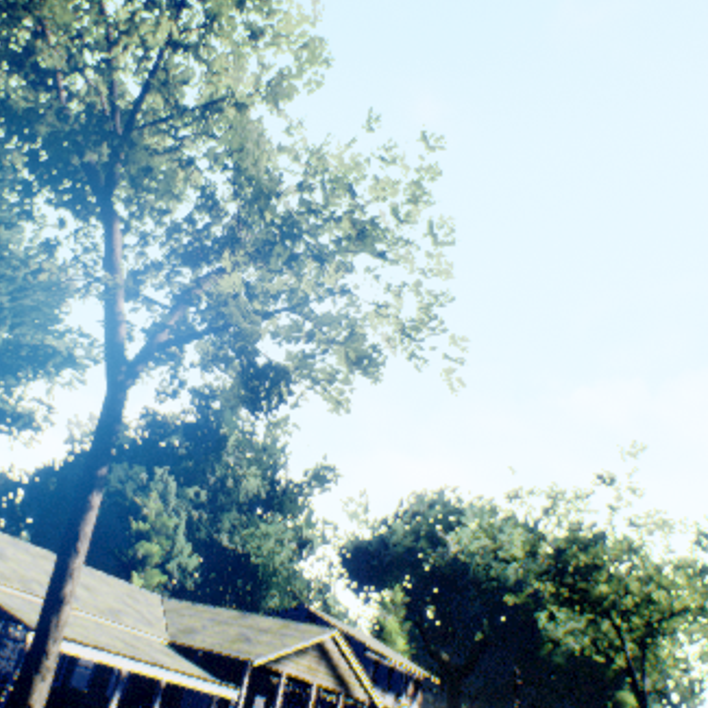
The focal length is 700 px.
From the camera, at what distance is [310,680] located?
30.7 metres

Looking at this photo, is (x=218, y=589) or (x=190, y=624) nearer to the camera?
(x=190, y=624)

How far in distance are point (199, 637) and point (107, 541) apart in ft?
116

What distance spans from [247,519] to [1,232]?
105 ft

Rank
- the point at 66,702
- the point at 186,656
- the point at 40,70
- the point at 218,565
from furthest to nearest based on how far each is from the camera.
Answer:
the point at 218,565, the point at 186,656, the point at 66,702, the point at 40,70

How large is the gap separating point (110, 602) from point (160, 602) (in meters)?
6.89

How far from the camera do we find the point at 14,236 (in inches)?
1823

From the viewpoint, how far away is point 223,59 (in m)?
12.8

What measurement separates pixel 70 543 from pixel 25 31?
34.8ft

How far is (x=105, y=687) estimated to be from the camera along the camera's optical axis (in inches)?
1061

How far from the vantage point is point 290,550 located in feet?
202

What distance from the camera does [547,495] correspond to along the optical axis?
172ft

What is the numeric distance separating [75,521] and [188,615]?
70.8 ft

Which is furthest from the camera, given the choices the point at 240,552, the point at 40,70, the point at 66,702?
the point at 240,552

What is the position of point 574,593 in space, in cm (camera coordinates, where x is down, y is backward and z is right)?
(1632, -5202, 1450)

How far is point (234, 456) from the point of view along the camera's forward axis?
67.8 metres

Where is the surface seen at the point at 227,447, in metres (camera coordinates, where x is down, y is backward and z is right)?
(9.45, -70.52, -13.35)

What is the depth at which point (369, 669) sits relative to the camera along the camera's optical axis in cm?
5056

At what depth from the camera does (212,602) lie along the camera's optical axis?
2532 inches

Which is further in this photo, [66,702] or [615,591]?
[615,591]

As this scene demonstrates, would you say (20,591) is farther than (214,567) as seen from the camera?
No

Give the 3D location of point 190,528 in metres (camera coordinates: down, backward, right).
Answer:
(16.26, -64.78, -15.74)

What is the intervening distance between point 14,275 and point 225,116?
40.1 metres
